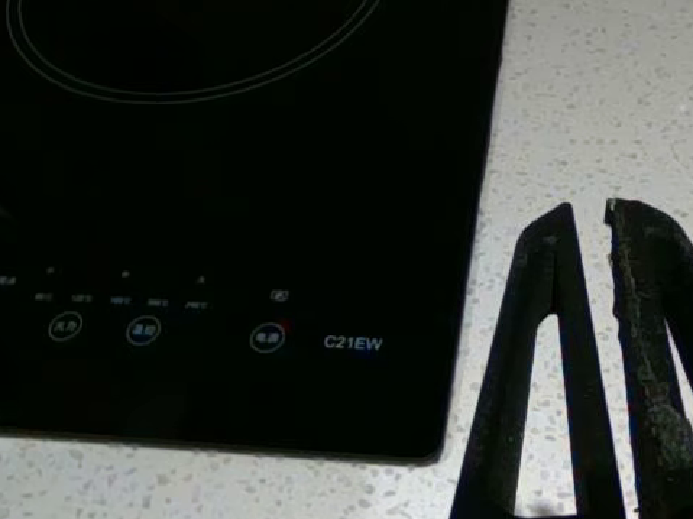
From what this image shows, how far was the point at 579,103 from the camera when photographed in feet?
1.31

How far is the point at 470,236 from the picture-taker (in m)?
0.36

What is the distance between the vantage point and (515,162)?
0.38 meters

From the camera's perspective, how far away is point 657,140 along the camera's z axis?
37.9 cm

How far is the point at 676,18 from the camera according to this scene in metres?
0.42

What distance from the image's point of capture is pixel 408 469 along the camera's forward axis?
0.32 meters

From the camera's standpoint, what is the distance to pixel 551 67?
413 mm

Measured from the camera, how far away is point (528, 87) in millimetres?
408

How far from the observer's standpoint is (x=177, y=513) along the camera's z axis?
1.058 ft
